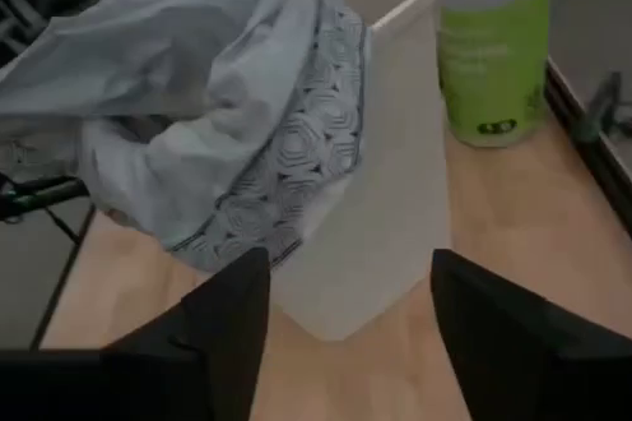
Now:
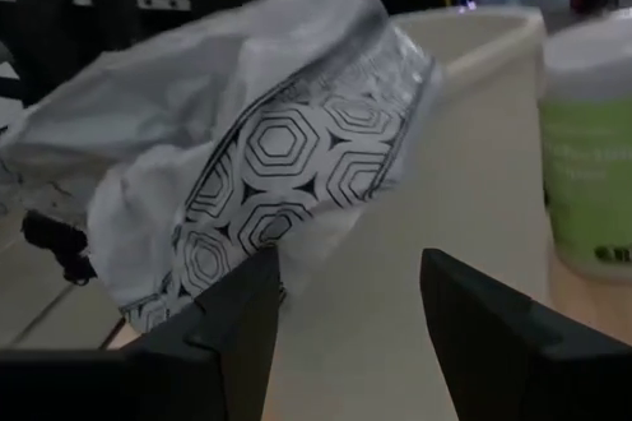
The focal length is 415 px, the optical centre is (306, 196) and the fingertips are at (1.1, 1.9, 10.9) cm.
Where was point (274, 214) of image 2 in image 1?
[297, 188]
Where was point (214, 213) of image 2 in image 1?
[255, 190]
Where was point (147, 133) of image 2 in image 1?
[113, 90]
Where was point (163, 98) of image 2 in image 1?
[126, 59]
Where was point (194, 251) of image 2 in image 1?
[236, 211]
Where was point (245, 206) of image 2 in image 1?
[279, 185]
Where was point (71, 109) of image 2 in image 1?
[33, 76]
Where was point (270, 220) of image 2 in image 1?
[295, 192]
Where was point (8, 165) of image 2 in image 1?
out of view
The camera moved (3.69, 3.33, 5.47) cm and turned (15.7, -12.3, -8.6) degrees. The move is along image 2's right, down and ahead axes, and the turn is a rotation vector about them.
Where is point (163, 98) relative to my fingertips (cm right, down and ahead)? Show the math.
In image 1: (126, 59)
Lens distortion: small
With the camera's turn undone = (126, 59) rotated by (-15.7, 12.3, 8.6) degrees = (243, 166)
Parallax in x = 243 - 163 = 80 px
Pixels from centre = 243 - 306 = -63 px
Depth = (focal length * move right - pixels from centre * move ahead) / parallax = (415 * 3.69 - (-63) * 5.47) / 80 = (1531.35 - (-344.61)) / 80 = 1875.96 / 80 = 23.4 cm
Right of the camera = (x - centre x) * depth / focal length = (163 - 306) * 23.4 / 415 = -8.1 cm
Down from the camera = (y - centre y) * depth / focal length = (98 - 196) * 23.4 / 415 = -5.5 cm
Offset = (right, down, depth) - fingertips = (-8.1, -5.5, 23.4) - (1.1, 1.9, 10.9) = (-9.2, -7.4, 12.5) cm
Between the fingers? no
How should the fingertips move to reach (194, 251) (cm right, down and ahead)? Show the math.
In image 1: (236, 211)
Lens distortion: small
With the camera's turn undone = (236, 211) rotated by (-15.7, 12.3, 8.6) degrees = (315, 324)
Parallax in x = 315 - 194 = 121 px
Pixels from centre = 315 - 306 = 9 px
Depth = (focal length * move right - pixels from centre * move ahead) / parallax = (415 * 3.69 - 9 * 5.47) / 121 = (1531.35 - 49.23) / 121 = 1482.12 / 121 = 12.2 cm
Right of the camera = (x - centre x) * depth / focal length = (194 - 306) * 12.2 / 415 = -3.3 cm
Down from the camera = (y - centre y) * depth / focal length = (251 - 196) * 12.2 / 415 = 1.6 cm
Offset = (right, down, depth) - fingertips = (-3.3, 1.6, 12.2) - (1.1, 1.9, 10.9) = (-4.4, -0.3, 1.3) cm
Between the fingers? maybe
